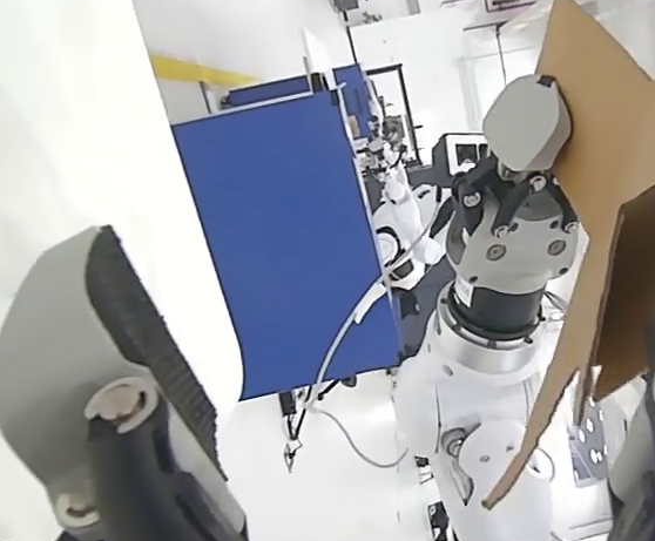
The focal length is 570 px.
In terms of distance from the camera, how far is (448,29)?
259.48 inches

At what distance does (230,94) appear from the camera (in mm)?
3195

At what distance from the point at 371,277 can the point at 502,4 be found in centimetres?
681.1

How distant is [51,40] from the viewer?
1.382ft

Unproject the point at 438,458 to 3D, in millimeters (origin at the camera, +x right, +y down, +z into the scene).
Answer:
(77, 131, 389)

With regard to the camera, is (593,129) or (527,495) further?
(527,495)

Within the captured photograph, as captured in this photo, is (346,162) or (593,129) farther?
(346,162)

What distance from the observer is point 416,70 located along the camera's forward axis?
666.0 cm

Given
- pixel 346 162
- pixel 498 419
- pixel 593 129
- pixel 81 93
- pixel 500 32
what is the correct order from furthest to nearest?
pixel 500 32 → pixel 346 162 → pixel 81 93 → pixel 498 419 → pixel 593 129

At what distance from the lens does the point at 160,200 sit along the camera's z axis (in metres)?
0.536

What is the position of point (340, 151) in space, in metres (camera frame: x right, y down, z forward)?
(0.027, -0.232, 1.114)

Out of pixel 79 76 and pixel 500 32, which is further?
pixel 500 32

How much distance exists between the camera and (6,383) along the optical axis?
88 millimetres

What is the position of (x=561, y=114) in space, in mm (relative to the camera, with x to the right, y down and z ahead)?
(111, -75, 251)

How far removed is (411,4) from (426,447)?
7.176 m

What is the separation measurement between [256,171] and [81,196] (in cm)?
73.5

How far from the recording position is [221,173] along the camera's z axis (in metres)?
1.151

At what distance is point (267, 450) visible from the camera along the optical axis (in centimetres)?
285.2

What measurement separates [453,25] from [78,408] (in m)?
7.328

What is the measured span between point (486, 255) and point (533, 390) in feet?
0.403

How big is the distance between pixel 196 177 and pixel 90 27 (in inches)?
26.74

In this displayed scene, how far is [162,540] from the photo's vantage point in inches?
2.85

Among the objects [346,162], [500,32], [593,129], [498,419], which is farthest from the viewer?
[500,32]
